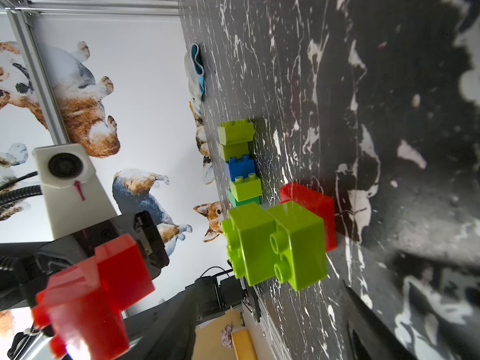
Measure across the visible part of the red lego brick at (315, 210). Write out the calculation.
Physical span ≈ 4.5 cm
Opposite edges: (289, 183), (335, 231)
Span in pixels = sqrt((335 - 289)^2 + (231 - 183)^2) = 66 px
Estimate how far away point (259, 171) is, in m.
0.236
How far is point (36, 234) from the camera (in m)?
0.645
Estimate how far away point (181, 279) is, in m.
0.838
